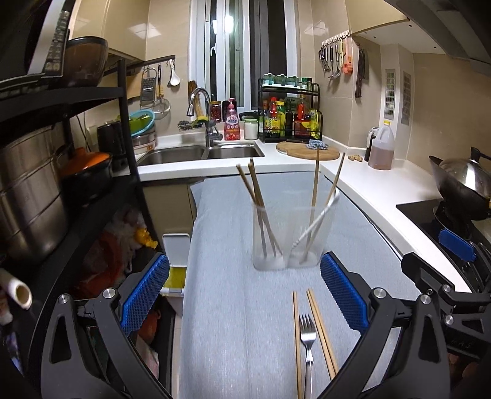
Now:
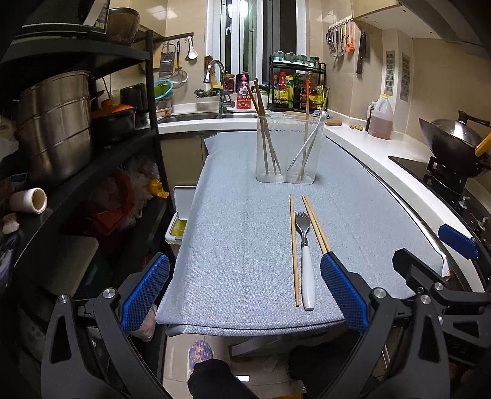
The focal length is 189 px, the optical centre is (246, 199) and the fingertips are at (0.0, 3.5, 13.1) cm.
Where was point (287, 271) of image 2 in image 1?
[292, 390]
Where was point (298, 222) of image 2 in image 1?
[303, 332]
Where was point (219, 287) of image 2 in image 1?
out of view
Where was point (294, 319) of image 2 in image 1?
out of view
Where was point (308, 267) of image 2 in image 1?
[312, 388]
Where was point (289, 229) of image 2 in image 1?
[293, 342]
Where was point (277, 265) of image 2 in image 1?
[281, 385]
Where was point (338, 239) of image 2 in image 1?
[344, 344]
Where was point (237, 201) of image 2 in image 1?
[235, 306]
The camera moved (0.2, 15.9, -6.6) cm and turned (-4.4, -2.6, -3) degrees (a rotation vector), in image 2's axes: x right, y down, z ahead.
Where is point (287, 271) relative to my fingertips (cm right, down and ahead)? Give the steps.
Same point in image 1: (292, 390)
Lens distortion: too large to triangulate
Depth by eye ~ 23.6 cm
Right of the camera ~ 5.6 cm
Down from the camera ~ 9.6 cm
From the fingertips = (right, down, depth) - fingertips = (5.6, 9.6, 23.6) - (0.0, 3.5, 13.1) = (5.6, 6.1, 10.5) cm
Would the fingertips close on that exact spot? no
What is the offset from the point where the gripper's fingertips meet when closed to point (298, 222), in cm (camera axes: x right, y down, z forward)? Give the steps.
Same point in image 1: (303, 332)
Lens distortion: too large to triangulate
Depth by eye ~ 30.6 cm
Right of the camera ~ 8.8 cm
Down from the camera ~ 3.8 cm
From the fingertips = (right, down, depth) - fingertips = (8.8, 3.8, 30.6) - (0.0, 3.5, 13.1) = (8.8, 0.3, 17.5) cm
Would the fingertips close on that exact spot? no
